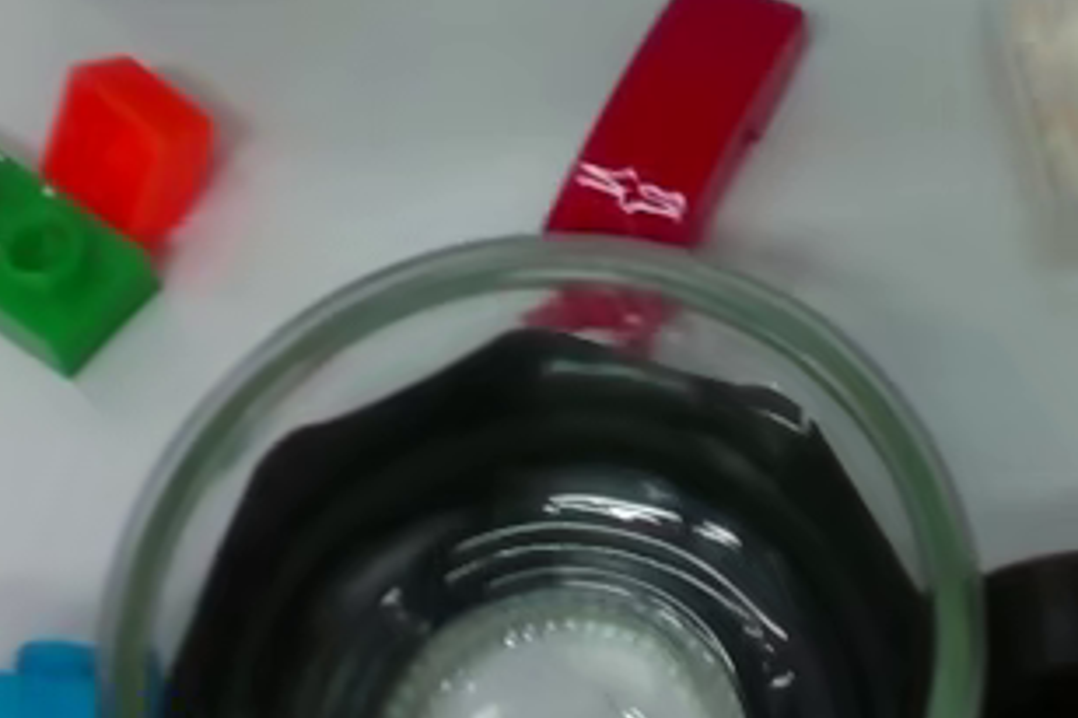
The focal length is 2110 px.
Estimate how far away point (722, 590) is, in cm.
22.1
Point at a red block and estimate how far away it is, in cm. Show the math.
Location: (127, 148)
Edge pixels: (65, 104), (199, 193)
Span in pixels = sqrt((199 - 65)^2 + (193 - 104)^2) = 161 px
True span: about 1.9 cm
Depth = focal length * true span / span in pixels = 2110 * 1.9 / 161 = 24.9 cm
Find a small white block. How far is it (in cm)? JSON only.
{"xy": [1076, 78], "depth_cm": 25.8}
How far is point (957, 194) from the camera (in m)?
0.256
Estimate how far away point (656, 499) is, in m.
0.221
